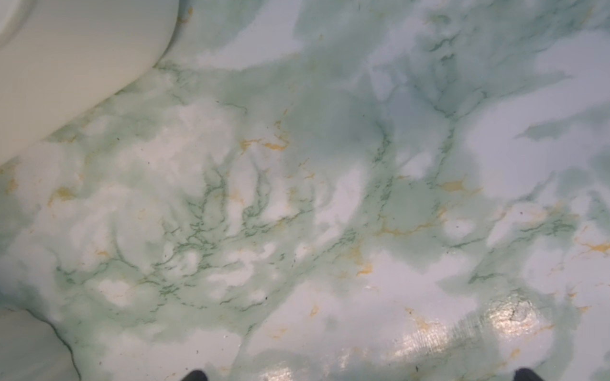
Of the spot at pixel [145, 267] and the spot at pixel [557, 114], which lies nearer to the camera? Reply in plain English.
Looking at the spot at pixel [145, 267] and the spot at pixel [557, 114], what sits nearer the lens is the spot at pixel [557, 114].

Of the spot at pixel [593, 239] and the spot at pixel [42, 350], which lies nearer to the camera? Reply in plain English.
Looking at the spot at pixel [593, 239] and the spot at pixel [42, 350], what sits nearer the lens is the spot at pixel [593, 239].

Of the spot at pixel [80, 103] and the spot at pixel [99, 41], which lies nearer to the camera? Reply in plain English.
Looking at the spot at pixel [80, 103] and the spot at pixel [99, 41], what sits nearer the lens is the spot at pixel [99, 41].

Looking at this photo, what's the depth of the spot at pixel [38, 77]? I need it in inches. Reply in plain English.
From the look of it, the spot at pixel [38, 77] is 5.9 inches from the camera.

Quick check: how far is the spot at pixel [80, 103] from the spot at pixel [593, 239]? I need it in inches. Reply in plain English.
Going straight from the spot at pixel [80, 103] to the spot at pixel [593, 239] covers 10.5 inches.

